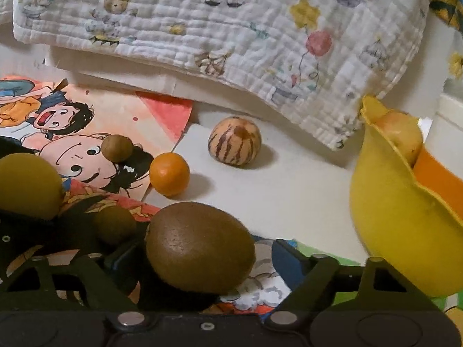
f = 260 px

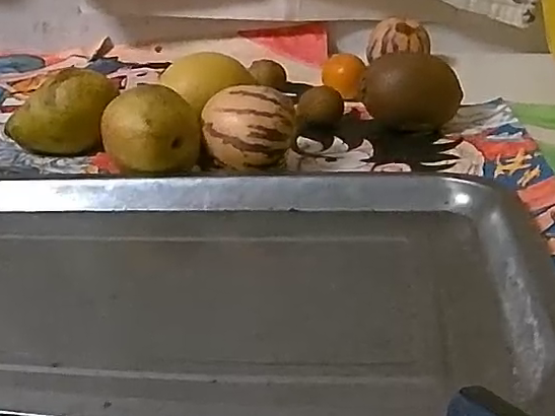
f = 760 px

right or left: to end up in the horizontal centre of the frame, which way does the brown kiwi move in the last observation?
left
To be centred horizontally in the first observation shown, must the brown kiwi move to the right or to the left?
right
